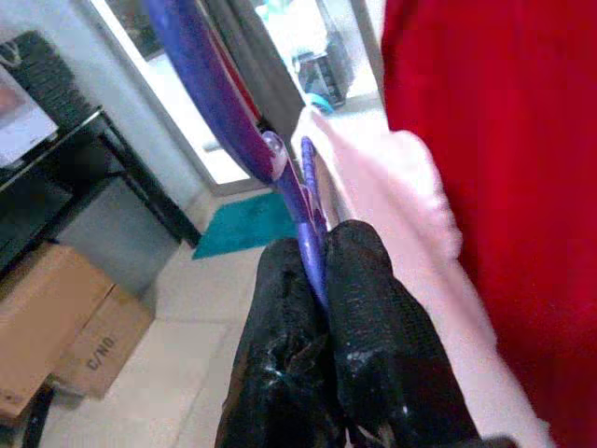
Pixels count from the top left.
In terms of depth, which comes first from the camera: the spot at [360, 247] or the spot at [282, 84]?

the spot at [360, 247]

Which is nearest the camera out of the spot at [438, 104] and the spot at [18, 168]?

the spot at [438, 104]

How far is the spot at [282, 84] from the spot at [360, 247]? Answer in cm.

107.8 centimeters

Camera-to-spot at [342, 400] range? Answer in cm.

5.7 centimeters

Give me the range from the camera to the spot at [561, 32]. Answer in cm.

19.7 centimeters

